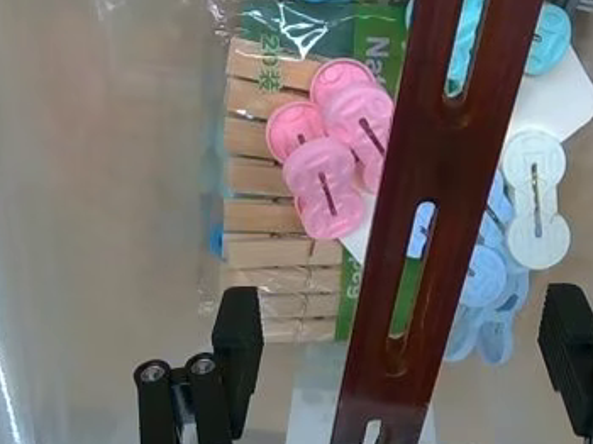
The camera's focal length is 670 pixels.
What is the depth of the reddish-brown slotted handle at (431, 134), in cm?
10.4
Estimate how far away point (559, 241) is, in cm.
25.9
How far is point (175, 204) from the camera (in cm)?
27.6
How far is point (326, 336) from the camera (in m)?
0.298
